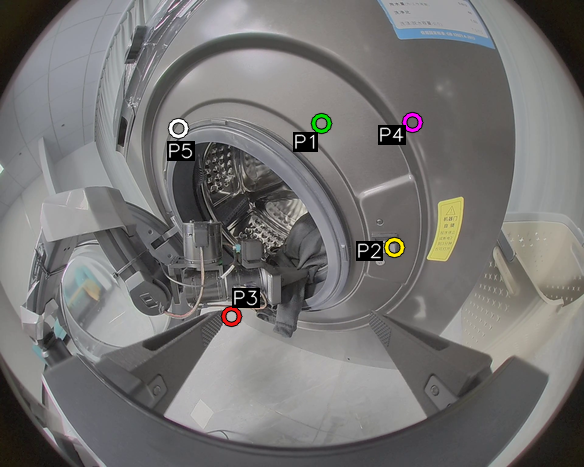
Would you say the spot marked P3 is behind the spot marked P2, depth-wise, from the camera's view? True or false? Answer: True
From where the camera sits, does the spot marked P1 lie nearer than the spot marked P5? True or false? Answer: True
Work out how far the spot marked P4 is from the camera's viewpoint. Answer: 6.3cm
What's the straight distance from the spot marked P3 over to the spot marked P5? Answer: 77.9cm
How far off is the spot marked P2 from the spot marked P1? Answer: 11.1cm
